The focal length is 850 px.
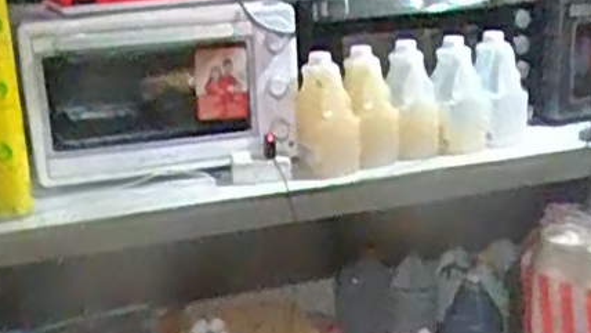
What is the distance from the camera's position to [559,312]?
196.4 cm

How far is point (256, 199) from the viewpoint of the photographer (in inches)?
71.62

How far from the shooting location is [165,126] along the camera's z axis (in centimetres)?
189.0

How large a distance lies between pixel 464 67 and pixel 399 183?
32.6 centimetres

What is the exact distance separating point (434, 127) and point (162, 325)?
823 millimetres

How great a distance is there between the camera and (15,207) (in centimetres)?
167.5

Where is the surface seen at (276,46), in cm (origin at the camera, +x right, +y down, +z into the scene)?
(-3.9, -25.3, 179.0)

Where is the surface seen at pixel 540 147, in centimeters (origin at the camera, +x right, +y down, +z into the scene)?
(62.6, -4.9, 216.6)

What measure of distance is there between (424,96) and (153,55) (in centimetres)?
60.9

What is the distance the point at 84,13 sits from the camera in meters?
1.823

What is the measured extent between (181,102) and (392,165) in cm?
47.7

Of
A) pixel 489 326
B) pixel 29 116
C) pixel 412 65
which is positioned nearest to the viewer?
pixel 29 116

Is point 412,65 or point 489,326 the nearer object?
point 412,65

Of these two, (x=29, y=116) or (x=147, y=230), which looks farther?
(x=147, y=230)

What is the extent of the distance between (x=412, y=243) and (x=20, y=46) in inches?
49.37

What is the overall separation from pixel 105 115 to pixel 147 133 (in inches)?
4.58

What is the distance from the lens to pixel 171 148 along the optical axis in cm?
188.1

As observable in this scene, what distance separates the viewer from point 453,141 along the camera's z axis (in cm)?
194.5

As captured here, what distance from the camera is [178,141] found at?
187.6cm

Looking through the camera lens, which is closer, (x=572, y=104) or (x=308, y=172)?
(x=308, y=172)

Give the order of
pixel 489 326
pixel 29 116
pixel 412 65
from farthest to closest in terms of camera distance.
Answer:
pixel 489 326
pixel 412 65
pixel 29 116

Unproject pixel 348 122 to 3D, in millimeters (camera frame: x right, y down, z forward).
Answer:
(111, -93, 1781)

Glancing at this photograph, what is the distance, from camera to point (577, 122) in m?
2.035
